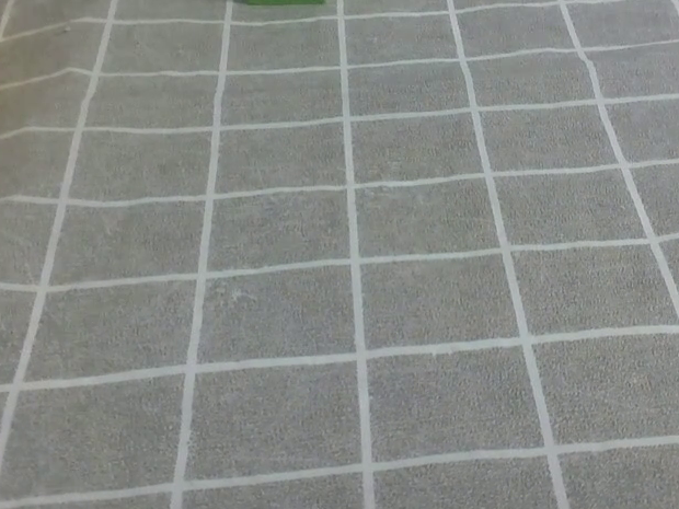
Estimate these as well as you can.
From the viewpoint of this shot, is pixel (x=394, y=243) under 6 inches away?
no
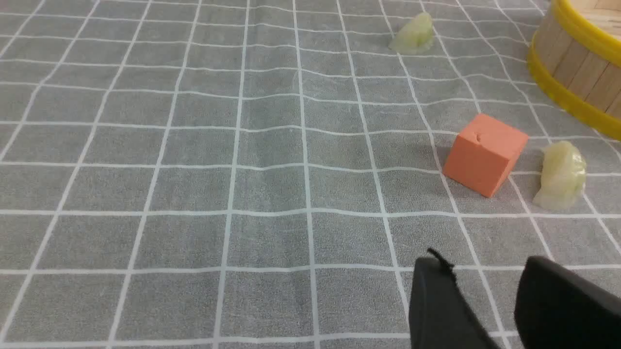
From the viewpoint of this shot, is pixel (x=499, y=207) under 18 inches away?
yes
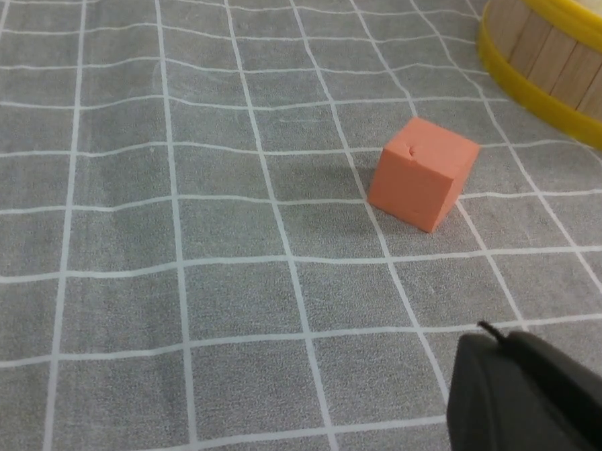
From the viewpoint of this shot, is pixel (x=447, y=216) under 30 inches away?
yes
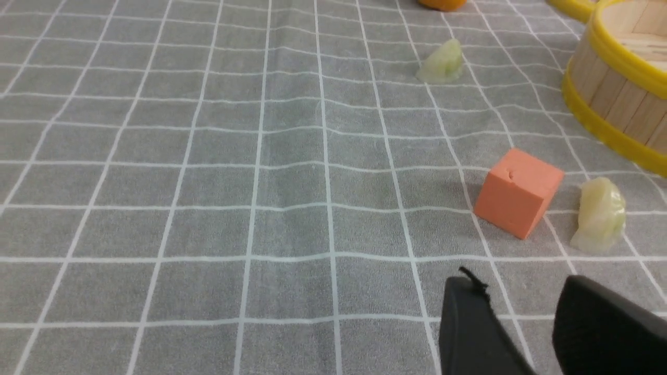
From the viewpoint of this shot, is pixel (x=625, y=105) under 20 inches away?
yes
